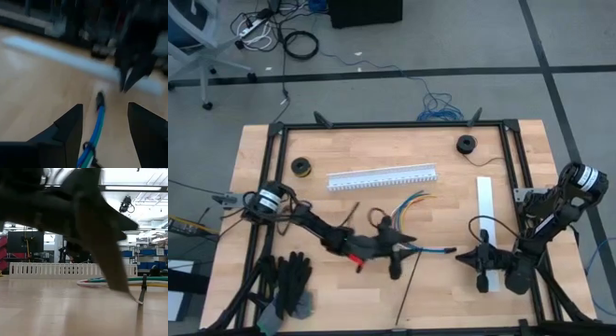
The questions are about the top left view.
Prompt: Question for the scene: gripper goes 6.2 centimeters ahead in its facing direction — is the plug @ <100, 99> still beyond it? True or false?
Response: true

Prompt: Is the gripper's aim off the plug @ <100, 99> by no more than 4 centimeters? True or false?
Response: false

